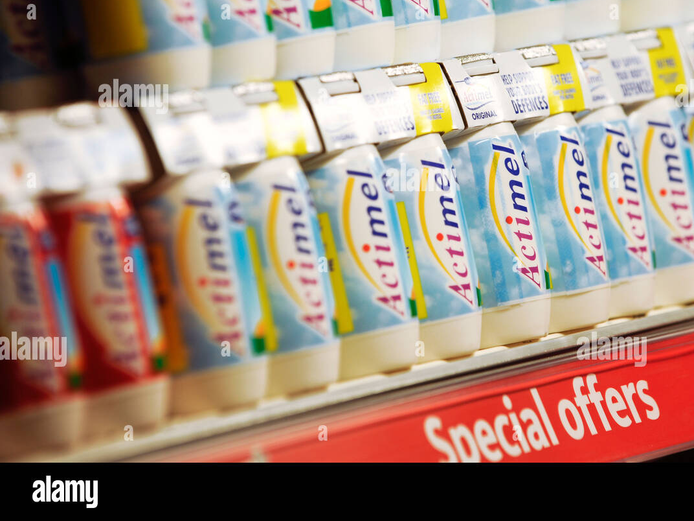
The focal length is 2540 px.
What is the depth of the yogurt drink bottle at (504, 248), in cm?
85.8
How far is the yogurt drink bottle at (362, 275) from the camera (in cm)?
83.1
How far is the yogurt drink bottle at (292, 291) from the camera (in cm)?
81.6
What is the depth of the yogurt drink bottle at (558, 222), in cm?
86.9
